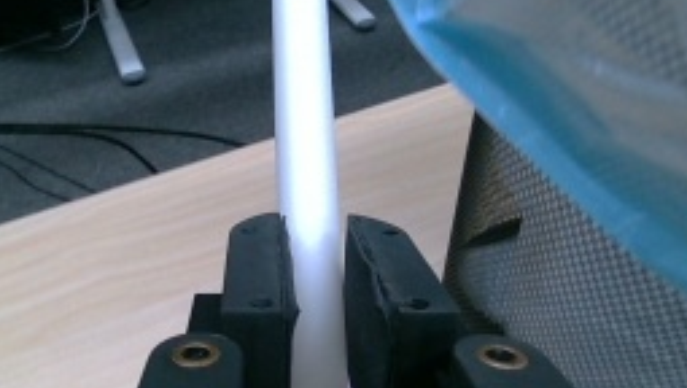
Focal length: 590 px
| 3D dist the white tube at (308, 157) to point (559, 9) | 8.7 centimeters |
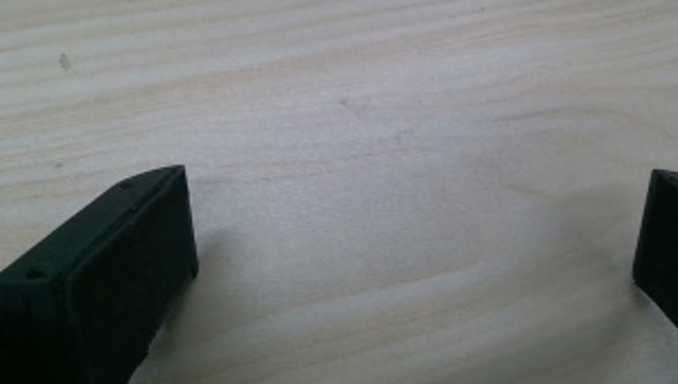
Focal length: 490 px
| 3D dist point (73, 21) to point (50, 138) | 3.7 centimeters |
